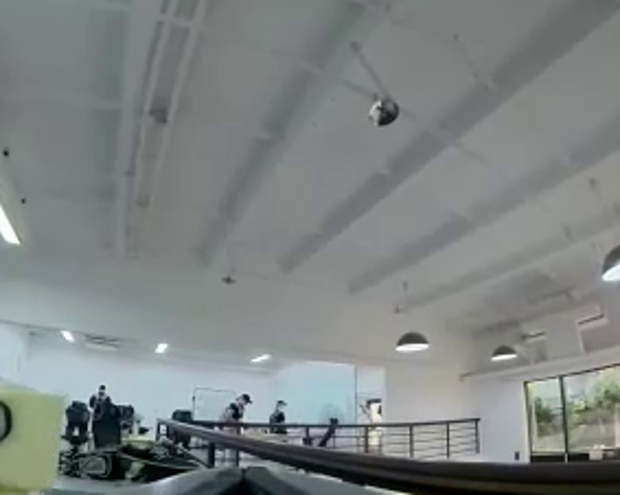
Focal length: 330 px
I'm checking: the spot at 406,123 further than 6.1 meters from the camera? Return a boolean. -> false
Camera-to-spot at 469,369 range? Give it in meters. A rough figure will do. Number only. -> 6.8
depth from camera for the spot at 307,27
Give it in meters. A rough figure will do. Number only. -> 2.4
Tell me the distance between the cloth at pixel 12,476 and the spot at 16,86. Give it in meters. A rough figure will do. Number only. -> 3.4
